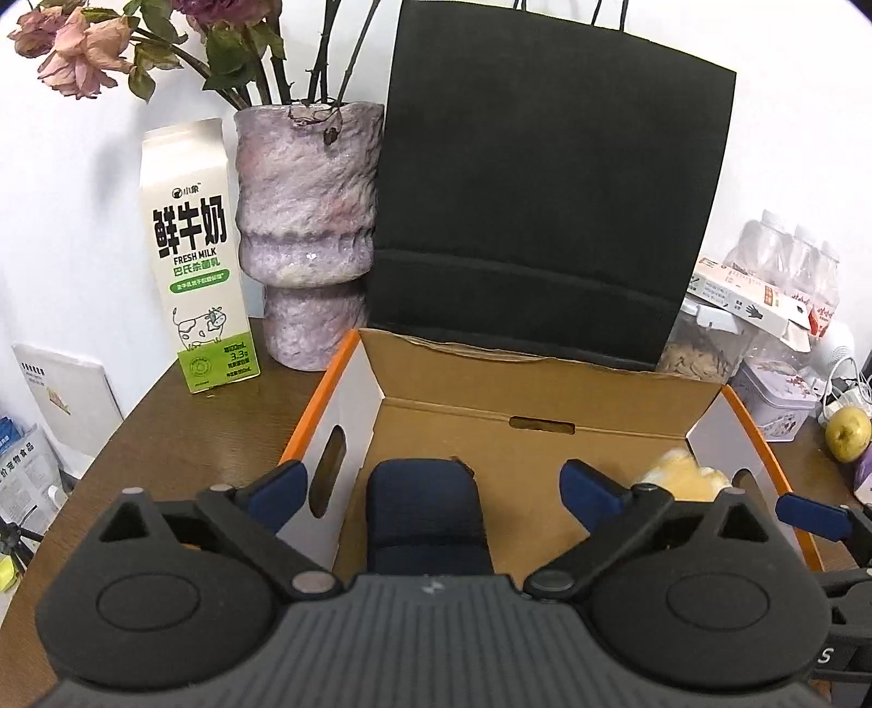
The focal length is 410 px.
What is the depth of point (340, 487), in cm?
24.5
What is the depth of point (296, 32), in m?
0.286
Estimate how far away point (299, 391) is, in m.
0.348
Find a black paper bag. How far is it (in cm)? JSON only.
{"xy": [551, 207], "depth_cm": 26.8}
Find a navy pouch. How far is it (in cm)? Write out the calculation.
Position in the image: (425, 506)
Opposite edges: (365, 517), (483, 517)
Size in the image = 483 - 365 = 118 px
Physical size ≈ 7.0 cm
Depth = focal length × physical size / size in the image = 410 × 7.0 / 118 = 24.3 cm
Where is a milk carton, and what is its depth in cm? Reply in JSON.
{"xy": [199, 261], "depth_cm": 27.3}
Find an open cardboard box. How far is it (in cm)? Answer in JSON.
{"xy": [522, 403], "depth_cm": 32.8}
